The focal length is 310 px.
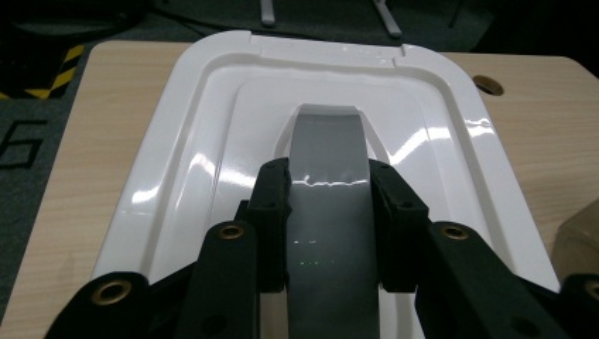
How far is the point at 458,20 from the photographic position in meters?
2.030

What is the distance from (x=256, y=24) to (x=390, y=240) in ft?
6.001

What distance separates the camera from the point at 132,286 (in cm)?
5.9

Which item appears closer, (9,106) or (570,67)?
(570,67)

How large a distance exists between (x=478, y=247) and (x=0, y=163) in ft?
4.115

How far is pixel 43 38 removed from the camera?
1262 mm

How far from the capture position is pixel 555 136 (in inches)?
16.61

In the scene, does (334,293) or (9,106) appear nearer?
(334,293)

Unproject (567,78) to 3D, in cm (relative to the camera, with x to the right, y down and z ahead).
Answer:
(46.3, -15.8, 52.6)

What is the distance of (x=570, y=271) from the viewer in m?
0.295

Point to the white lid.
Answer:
(250, 126)

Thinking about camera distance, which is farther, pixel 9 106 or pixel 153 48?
pixel 9 106

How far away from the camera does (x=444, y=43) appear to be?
181.3cm

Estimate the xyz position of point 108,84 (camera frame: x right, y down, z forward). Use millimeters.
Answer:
(-213, -95, 338)

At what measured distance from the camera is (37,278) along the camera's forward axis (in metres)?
0.216

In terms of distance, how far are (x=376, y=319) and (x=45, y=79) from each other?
1.480 metres

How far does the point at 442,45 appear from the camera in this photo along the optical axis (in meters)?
1.796

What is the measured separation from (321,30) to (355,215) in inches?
72.06
